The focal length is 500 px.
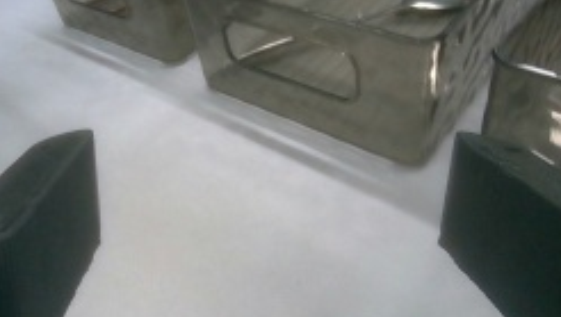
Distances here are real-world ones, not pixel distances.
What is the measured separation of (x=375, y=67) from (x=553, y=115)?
0.230ft

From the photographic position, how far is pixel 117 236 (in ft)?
0.811

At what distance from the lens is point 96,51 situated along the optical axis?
1.229 ft

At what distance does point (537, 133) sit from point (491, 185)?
122mm

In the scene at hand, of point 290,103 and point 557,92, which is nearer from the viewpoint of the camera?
point 557,92

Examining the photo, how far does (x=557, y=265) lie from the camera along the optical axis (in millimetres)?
77

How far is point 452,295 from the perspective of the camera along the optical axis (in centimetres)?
20.9

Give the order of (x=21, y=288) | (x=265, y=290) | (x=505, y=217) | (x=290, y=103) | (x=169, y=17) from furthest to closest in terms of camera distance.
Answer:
(x=169, y=17), (x=290, y=103), (x=265, y=290), (x=505, y=217), (x=21, y=288)

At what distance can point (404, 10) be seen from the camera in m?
0.354

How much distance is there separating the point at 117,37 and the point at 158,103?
0.289 feet

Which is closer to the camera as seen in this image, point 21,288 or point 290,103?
point 21,288

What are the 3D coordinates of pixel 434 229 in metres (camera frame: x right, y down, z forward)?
(0.067, 0.031, 0.231)

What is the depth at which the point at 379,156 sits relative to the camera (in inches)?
10.30

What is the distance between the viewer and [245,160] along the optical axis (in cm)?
27.4

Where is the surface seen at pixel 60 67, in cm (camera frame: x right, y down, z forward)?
(-17.1, -7.1, 36.6)

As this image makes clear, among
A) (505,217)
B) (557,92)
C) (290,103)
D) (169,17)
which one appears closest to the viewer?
(505,217)

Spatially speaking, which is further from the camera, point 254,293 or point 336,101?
point 336,101

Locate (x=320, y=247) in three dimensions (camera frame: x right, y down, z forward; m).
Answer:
(0.017, 0.040, 0.231)

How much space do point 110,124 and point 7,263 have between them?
0.863 feet

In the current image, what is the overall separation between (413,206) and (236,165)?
0.305 ft

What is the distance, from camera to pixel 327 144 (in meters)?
0.275

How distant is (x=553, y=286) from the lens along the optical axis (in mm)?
78

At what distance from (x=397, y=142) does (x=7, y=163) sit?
9.14 inches
